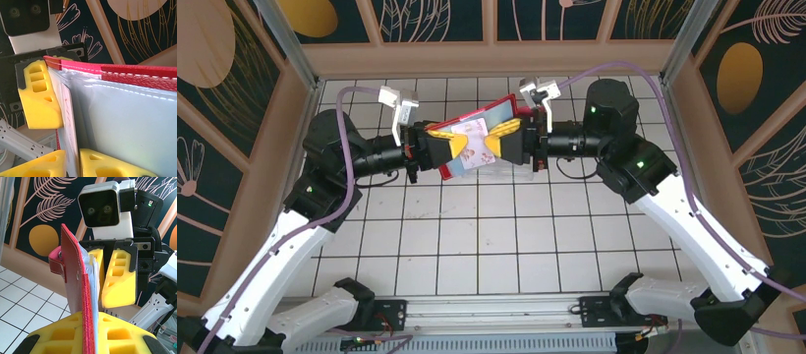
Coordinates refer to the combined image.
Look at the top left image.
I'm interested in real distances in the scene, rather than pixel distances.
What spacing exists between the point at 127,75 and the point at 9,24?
12.7cm

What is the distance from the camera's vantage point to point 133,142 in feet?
0.227

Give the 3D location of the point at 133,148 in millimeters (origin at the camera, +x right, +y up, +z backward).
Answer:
(17, -24, -70)

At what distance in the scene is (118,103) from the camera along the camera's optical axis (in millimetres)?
69

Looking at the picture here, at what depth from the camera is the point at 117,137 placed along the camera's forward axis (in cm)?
7.6

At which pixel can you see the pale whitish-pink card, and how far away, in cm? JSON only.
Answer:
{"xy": [68, 114], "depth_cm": 9.0}

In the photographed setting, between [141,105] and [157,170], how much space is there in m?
0.024

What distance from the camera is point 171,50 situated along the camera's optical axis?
0.777 m

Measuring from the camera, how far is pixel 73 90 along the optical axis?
0.093 metres

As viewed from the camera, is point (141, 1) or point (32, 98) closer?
point (32, 98)

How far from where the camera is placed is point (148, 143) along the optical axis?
64 mm

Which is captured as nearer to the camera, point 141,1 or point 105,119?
point 105,119

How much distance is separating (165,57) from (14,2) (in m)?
0.754

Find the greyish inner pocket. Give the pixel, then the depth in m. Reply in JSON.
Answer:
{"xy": [140, 127], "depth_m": 0.065}

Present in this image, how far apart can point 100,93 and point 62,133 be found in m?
0.065

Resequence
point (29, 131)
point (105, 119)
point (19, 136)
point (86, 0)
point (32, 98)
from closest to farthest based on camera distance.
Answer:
point (105, 119), point (32, 98), point (19, 136), point (86, 0), point (29, 131)

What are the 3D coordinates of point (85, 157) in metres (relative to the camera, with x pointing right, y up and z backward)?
(-0.001, -0.031, -0.077)

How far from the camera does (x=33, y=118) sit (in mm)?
124

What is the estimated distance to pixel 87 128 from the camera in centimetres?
9.1
